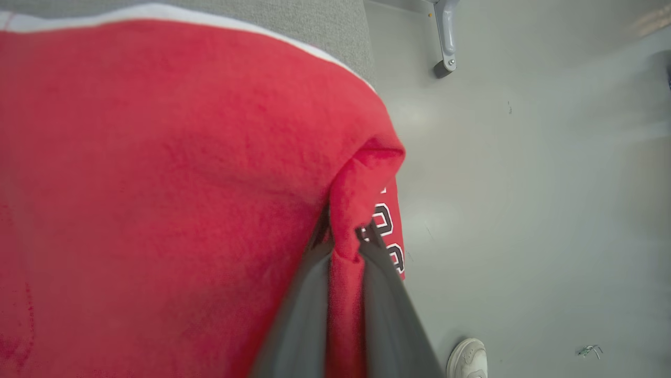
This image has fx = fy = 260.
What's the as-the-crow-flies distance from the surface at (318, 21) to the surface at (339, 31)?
21 millimetres
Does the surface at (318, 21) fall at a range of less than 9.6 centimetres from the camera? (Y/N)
N
